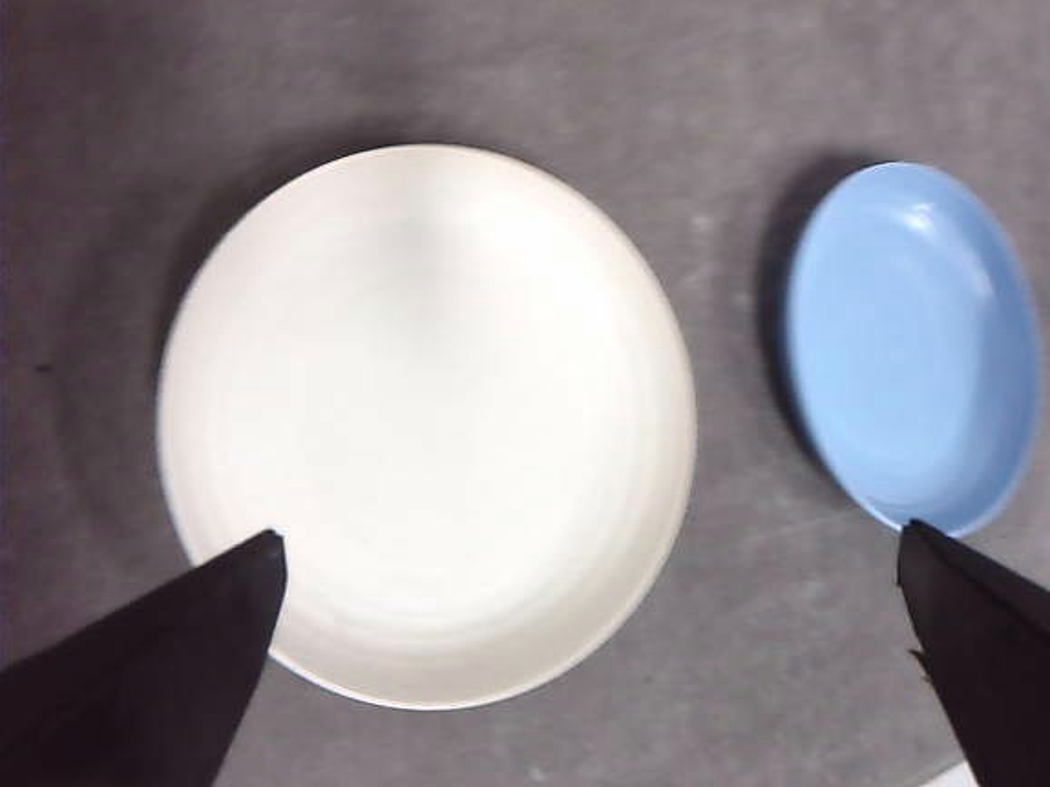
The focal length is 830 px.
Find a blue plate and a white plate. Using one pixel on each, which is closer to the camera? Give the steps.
Blue plate: pixel (913, 344), depth ≈ 46.8 cm
White plate: pixel (426, 377), depth ≈ 32.3 cm
Comparison: 32.3 < 46.8
Closer to the camera: white plate
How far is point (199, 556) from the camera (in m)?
0.258
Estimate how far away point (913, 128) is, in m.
0.500
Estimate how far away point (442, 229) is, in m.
0.329
